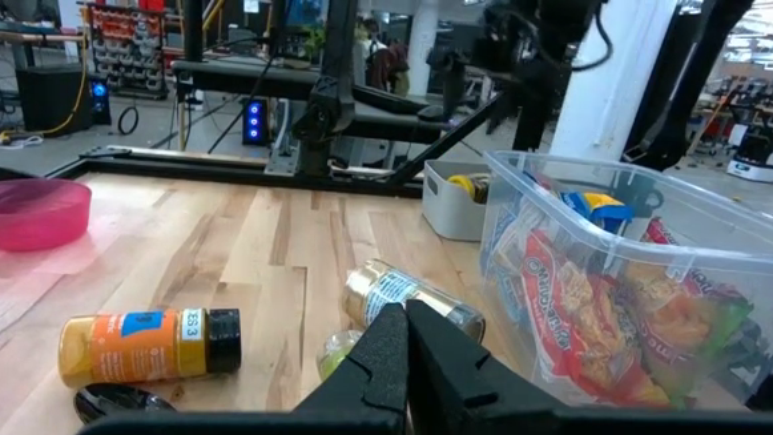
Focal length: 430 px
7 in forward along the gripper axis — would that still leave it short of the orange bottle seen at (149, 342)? No
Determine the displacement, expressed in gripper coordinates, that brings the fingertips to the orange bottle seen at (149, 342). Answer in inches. Left by 5.9 in, down by 4.0 in and forward by 5.6 in
